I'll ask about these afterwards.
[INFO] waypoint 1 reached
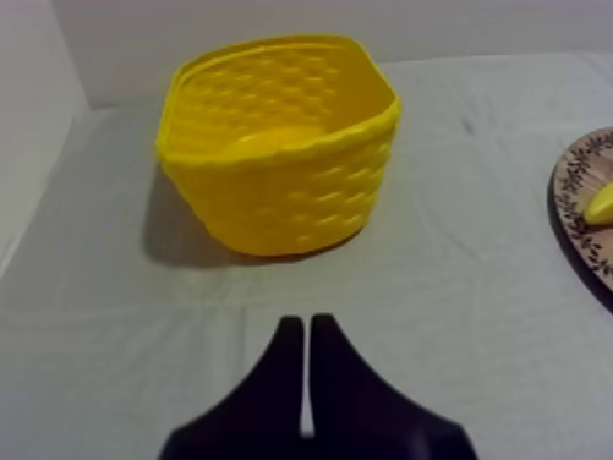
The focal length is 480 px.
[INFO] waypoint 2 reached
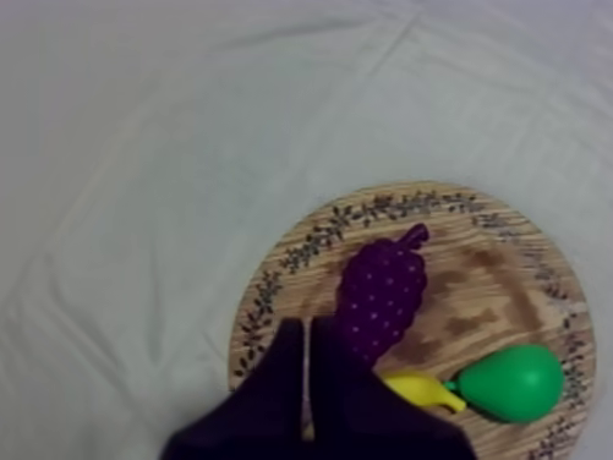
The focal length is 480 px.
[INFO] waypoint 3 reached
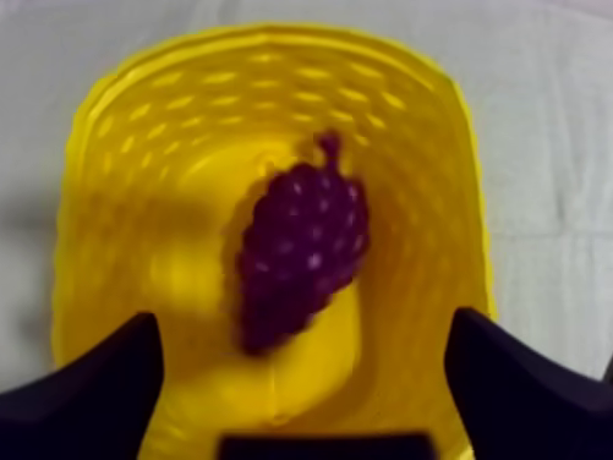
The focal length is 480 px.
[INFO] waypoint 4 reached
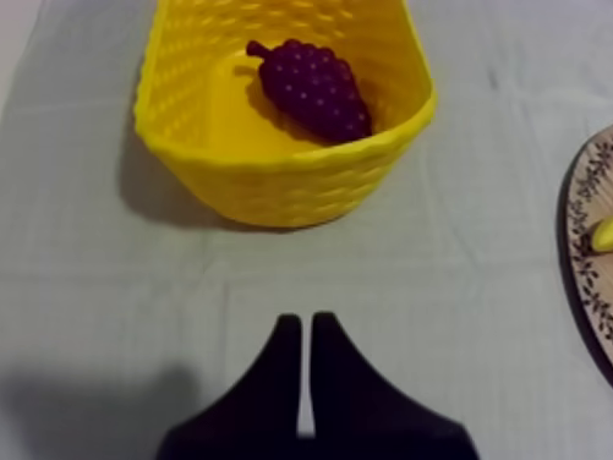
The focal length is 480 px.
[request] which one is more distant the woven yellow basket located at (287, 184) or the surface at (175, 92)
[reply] The surface at (175, 92).
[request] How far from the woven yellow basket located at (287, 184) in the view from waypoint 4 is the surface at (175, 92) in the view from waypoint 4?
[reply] 14.2 cm.
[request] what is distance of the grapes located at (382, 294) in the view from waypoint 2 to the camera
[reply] 36.2 cm.
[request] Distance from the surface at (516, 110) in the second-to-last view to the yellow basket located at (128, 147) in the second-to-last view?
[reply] 28.3 cm.
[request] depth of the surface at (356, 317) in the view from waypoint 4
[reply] 33.9 cm.
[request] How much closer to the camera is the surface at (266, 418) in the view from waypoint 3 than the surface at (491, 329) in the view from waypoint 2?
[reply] 10.4 cm.
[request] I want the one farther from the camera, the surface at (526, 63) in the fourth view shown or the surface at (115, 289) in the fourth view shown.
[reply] The surface at (526, 63) in the fourth view shown.
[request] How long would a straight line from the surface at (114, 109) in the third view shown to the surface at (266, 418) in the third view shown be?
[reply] 20.4 cm.
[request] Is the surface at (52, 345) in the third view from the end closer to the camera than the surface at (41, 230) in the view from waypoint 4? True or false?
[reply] False.
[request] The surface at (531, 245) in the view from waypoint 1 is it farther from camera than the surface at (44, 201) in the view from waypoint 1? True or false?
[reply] False.
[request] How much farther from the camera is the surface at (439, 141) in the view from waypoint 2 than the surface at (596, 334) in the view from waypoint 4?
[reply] 13.1 cm.
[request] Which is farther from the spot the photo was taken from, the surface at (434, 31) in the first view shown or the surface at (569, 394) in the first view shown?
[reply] The surface at (434, 31) in the first view shown.
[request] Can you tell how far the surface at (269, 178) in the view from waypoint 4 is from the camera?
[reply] 27.5 cm.
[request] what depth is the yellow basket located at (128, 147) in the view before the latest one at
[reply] 25.1 cm.
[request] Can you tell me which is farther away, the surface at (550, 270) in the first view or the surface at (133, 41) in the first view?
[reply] The surface at (133, 41) in the first view.
